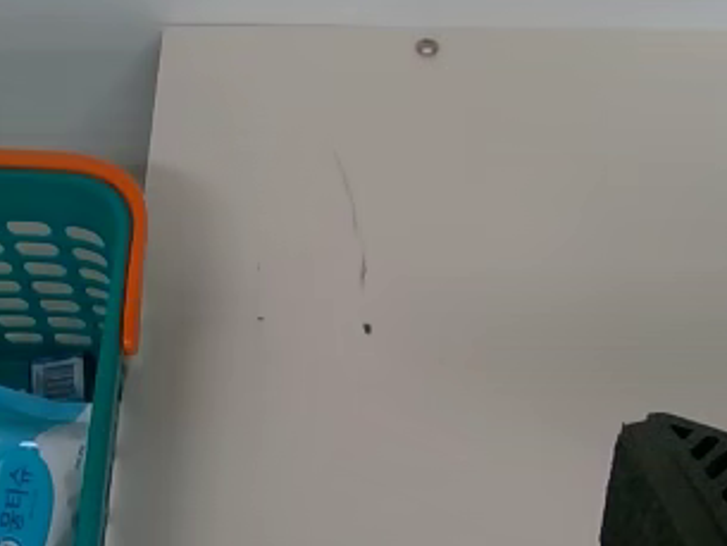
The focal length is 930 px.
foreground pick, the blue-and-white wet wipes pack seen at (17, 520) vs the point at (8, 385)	blue-and-white wet wipes pack seen at (17, 520)
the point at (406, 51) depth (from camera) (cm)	61
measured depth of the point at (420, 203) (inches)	21
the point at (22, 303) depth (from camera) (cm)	58
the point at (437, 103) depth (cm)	58
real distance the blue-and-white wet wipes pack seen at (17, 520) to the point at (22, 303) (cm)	14
